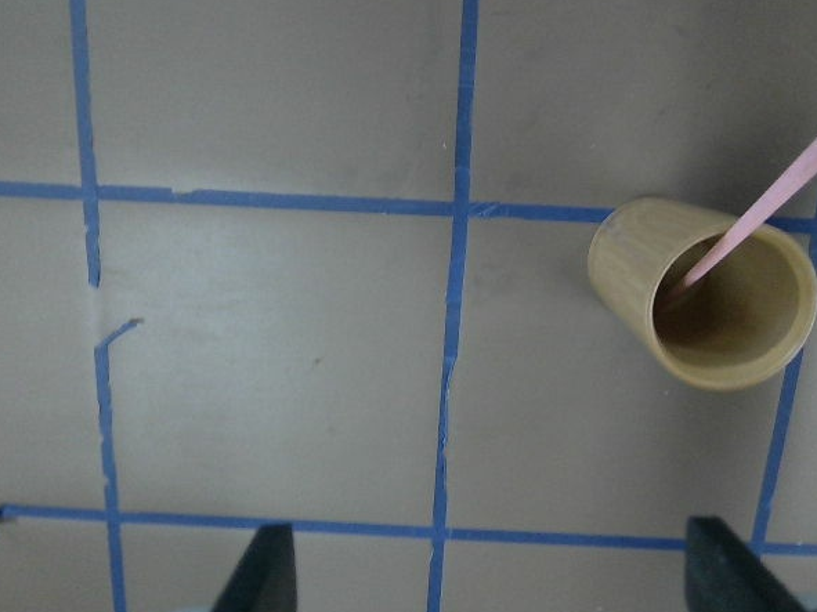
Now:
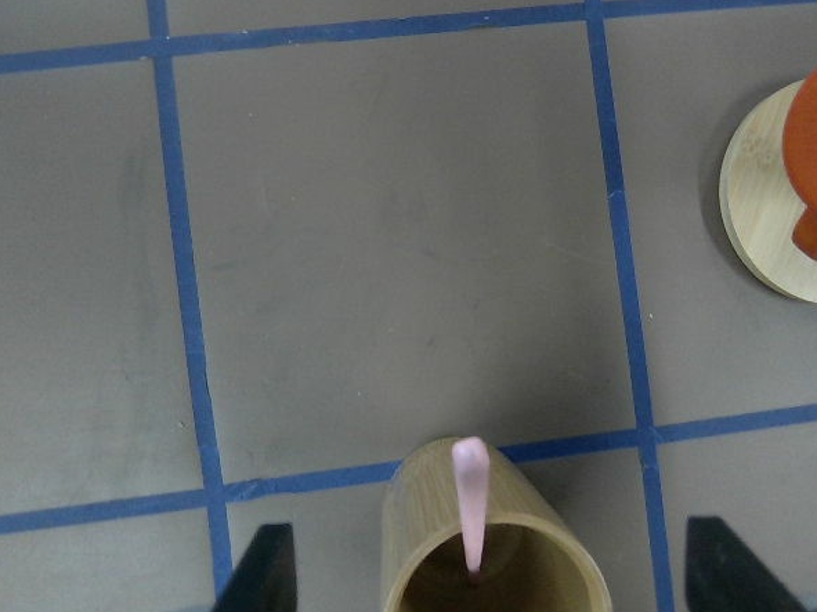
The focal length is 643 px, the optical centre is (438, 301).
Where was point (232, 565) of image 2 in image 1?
[464, 267]
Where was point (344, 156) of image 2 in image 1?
out of view
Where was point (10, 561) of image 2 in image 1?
[296, 232]
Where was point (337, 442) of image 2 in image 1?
[566, 184]
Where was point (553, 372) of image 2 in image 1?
[760, 157]
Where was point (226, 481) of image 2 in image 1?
[471, 199]
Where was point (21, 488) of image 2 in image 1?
[311, 175]
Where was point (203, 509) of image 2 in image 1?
[450, 218]
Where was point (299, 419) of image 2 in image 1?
[539, 158]
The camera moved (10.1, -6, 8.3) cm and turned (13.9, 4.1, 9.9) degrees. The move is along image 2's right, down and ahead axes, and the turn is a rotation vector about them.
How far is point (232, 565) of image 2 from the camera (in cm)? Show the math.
In image 1: (464, 267)
Lens distortion: small
With the camera's turn undone = (464, 267) rotated by (-13.9, -4.1, -9.9) degrees = (425, 424)
Shift in x = 425 - 232 = 193 px
Pixels from centre = 425 - 438 = -13 px
Depth = (focal length * move right - pixels from centre * move ahead) / shift = (643 * 10.1 - (-13) * 8.3) / 193 = (6494.3 - (-107.9)) / 193 = 6602.2 / 193 = 34.2 cm
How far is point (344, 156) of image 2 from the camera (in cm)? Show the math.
In image 1: out of view, so can't triangulate
Depth by eye: about 34.7 cm
